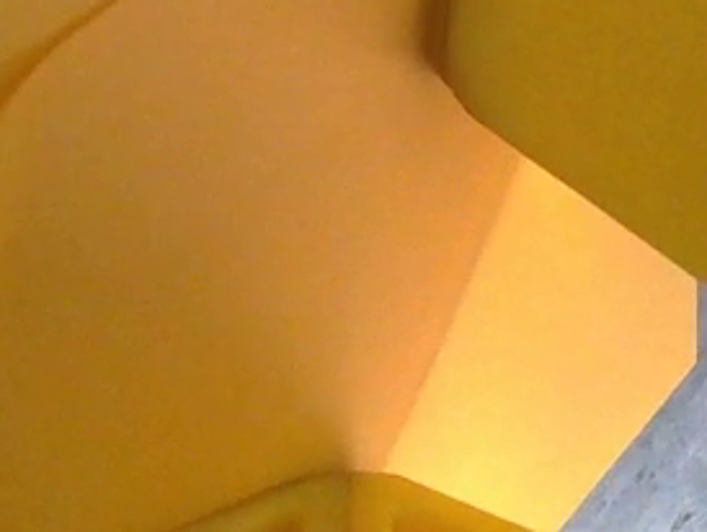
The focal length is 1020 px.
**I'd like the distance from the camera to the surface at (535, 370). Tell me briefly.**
The depth of the surface at (535, 370) is 4.5in.

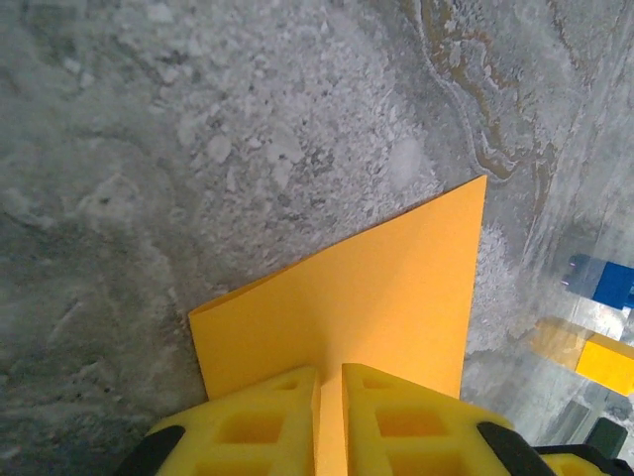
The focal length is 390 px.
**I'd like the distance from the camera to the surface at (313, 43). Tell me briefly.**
The depth of the surface at (313, 43) is 2.6in.

